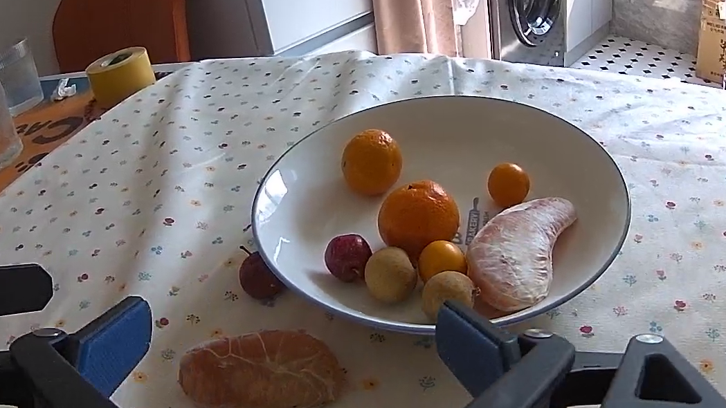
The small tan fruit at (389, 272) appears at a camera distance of 24.1 centimeters.
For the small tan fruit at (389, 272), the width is 2.4 centimeters.
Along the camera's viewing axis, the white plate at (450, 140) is 33.7 centimeters out.
